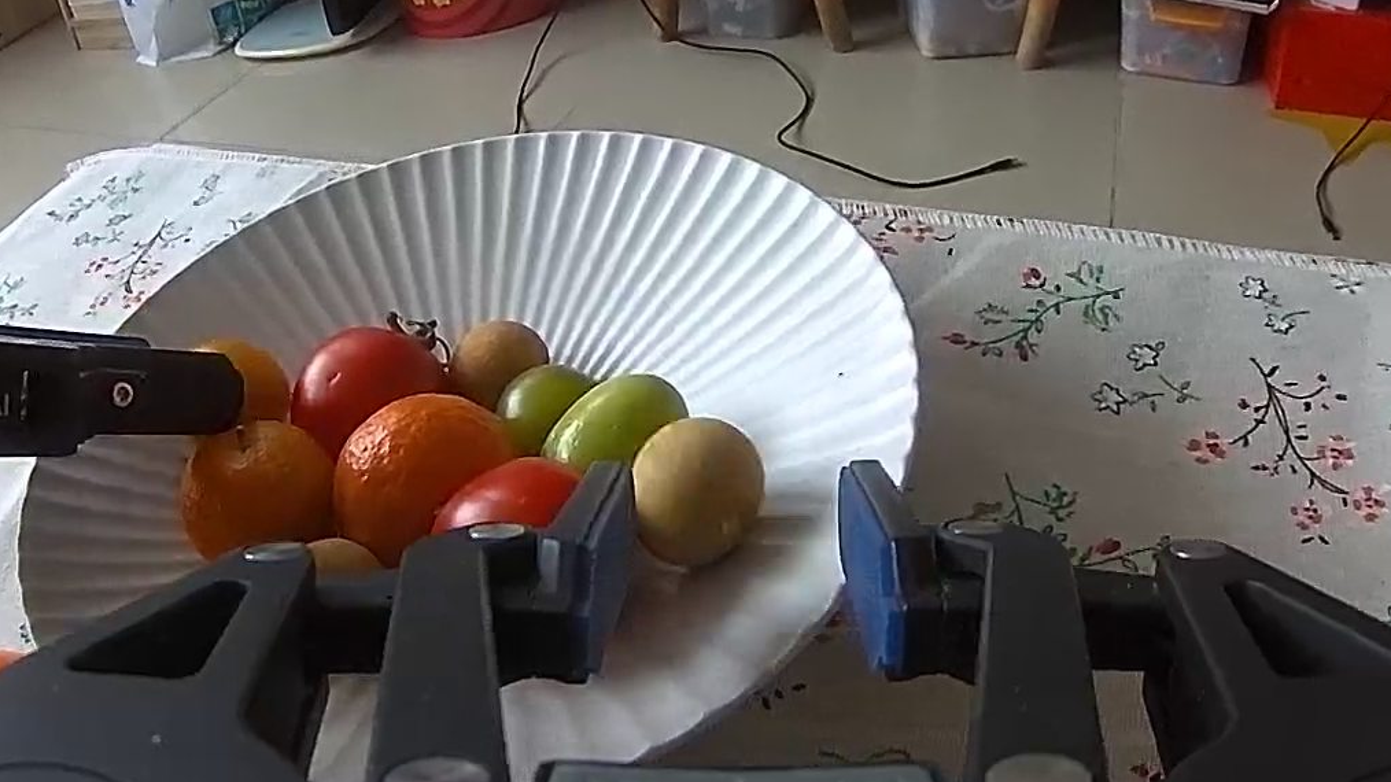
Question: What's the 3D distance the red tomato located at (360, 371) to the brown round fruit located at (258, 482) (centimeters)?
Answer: 4.0 cm

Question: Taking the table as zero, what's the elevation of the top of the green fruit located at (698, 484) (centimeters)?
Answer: 4.9 cm

